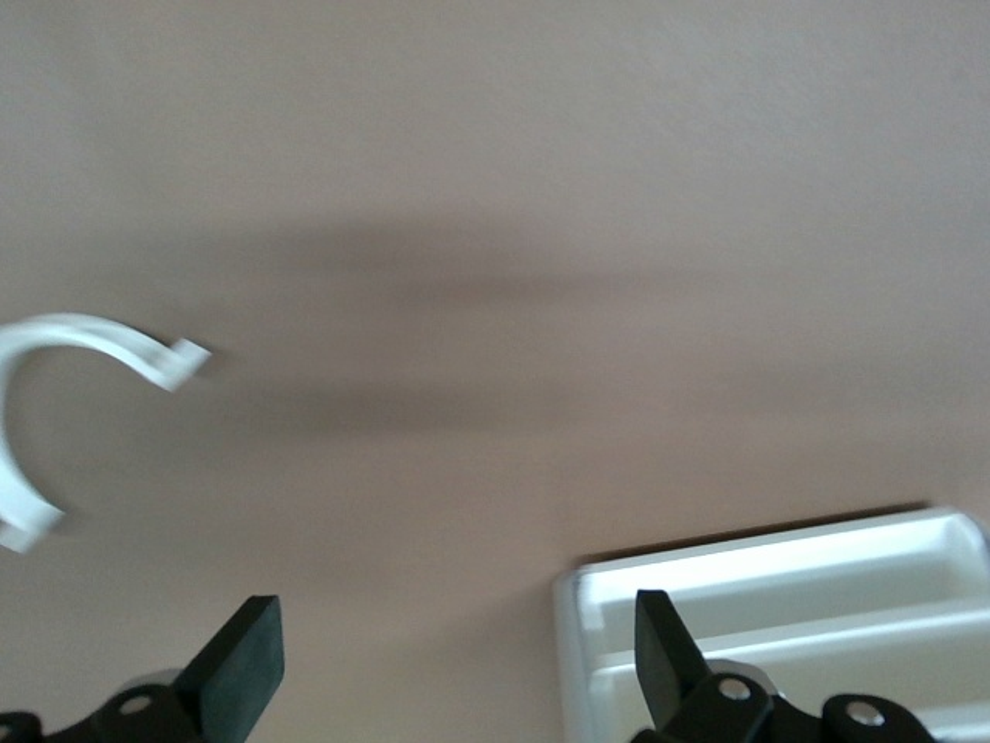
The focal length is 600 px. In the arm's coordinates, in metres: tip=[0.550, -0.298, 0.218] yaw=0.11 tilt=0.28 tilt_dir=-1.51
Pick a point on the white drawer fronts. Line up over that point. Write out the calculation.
White drawer fronts: at (772, 596)
Spot straight below the gripper: (487, 346)
Gap right in the image ~ 0.194 m
Gap up in the image ~ -0.175 m
Image right, in the arm's axes = (cos(yaw), sin(yaw)) = (cos(0.11), sin(0.11)) = (0.994, 0.110)
Image up, in the arm's axes = (-sin(yaw), cos(yaw)) = (-0.110, 0.994)
Move = gap right * image right + gap up * image up = 0.194 * (0.994, 0.110) + (-0.175) * (-0.110, 0.994) = (0.212, -0.153) m
Goal = tip + move = (0.550, -0.298) + (0.212, -0.153) = (0.762, -0.451) m
Length of the move = sqrt(0.212**2 + (-0.153)**2) = 0.261 m
Already lined up (within 0.02 m)? 0.261 >= 0.02, so no
